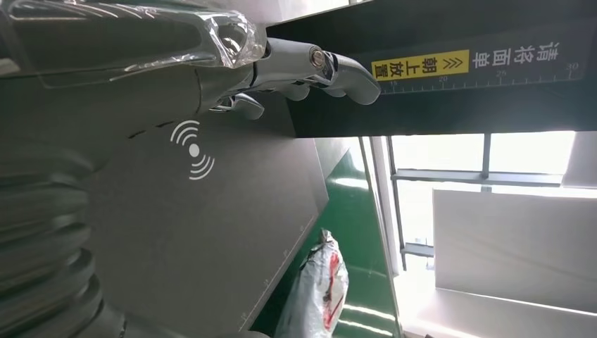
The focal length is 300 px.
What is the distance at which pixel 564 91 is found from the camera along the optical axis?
268 mm

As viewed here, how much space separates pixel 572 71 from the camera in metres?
0.26

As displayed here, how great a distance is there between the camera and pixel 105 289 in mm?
202

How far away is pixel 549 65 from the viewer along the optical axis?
264 mm

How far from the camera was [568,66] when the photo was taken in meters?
0.26

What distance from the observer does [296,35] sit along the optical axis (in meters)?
0.36
